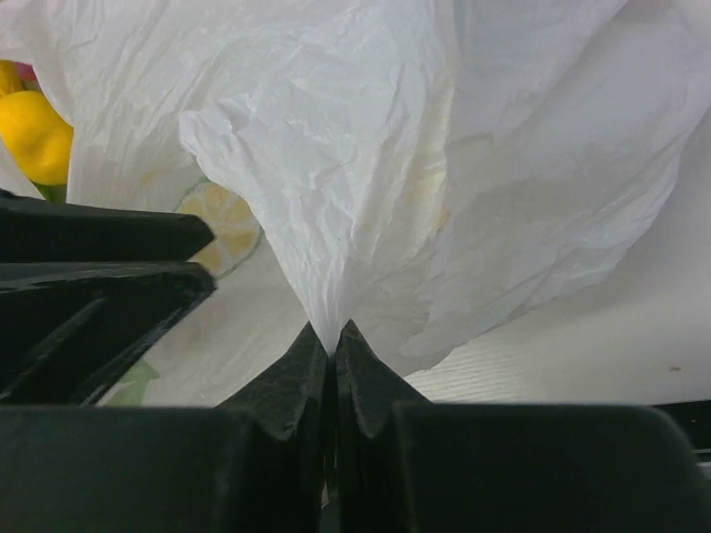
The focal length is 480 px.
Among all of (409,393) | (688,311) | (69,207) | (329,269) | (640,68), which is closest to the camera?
(409,393)

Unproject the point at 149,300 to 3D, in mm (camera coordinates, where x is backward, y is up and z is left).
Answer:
(-163, -12, 71)

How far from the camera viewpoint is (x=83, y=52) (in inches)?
10.17

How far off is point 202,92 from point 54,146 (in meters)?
0.182

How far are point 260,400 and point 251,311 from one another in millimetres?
200

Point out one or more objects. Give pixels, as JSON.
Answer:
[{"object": "bag", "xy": [372, 144]}]

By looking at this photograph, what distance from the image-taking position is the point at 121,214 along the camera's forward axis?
192mm

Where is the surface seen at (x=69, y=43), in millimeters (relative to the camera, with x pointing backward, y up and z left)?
(-259, 123, 159)

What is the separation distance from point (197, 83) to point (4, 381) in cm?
17.0

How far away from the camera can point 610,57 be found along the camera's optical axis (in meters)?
0.232

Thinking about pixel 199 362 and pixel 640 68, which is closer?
pixel 640 68

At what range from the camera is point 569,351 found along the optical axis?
11.32 inches

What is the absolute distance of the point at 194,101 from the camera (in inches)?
9.98

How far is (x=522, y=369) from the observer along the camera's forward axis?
29.6cm

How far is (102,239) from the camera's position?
0.627ft

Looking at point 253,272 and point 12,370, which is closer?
point 12,370

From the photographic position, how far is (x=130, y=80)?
10.13 inches

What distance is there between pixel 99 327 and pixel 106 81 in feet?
0.540
